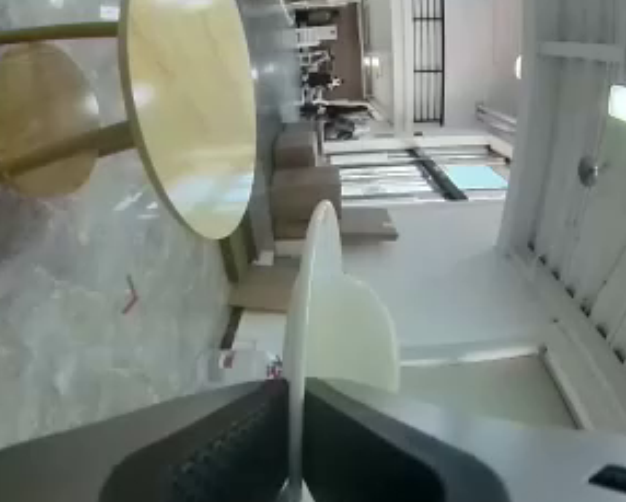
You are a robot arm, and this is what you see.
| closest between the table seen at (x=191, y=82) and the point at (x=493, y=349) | The table seen at (x=191, y=82). |
